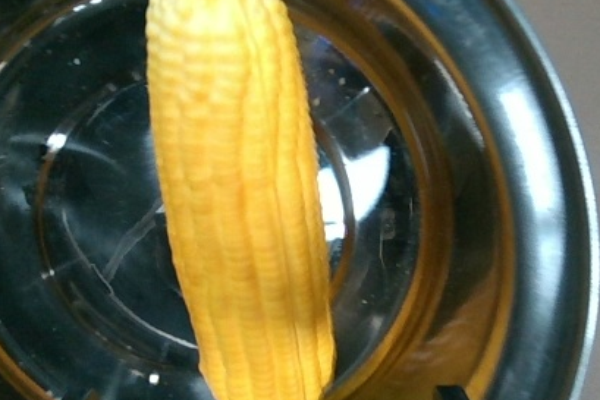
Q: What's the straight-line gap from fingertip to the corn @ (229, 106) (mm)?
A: 84 mm.
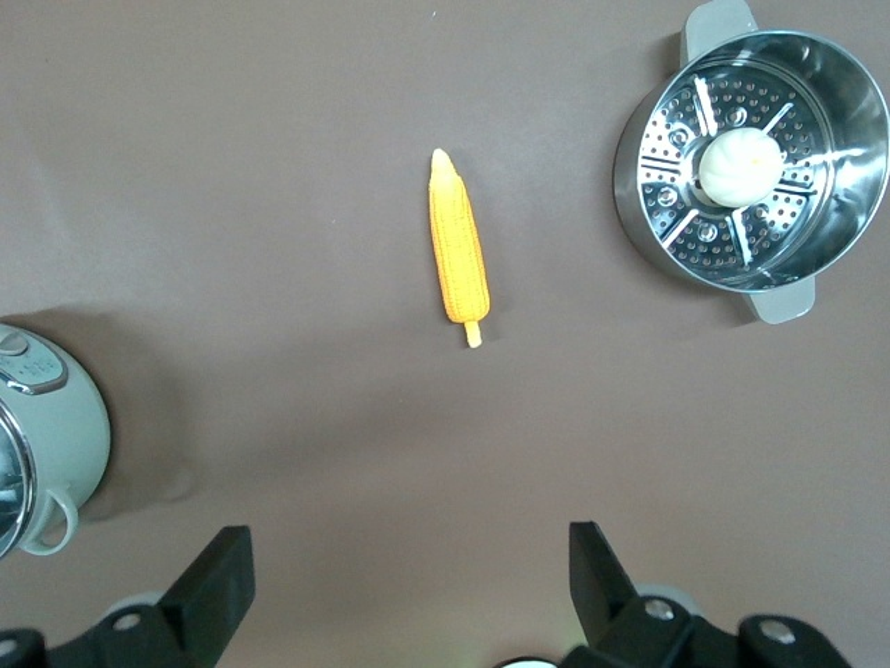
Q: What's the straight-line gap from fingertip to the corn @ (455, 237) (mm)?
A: 420 mm.
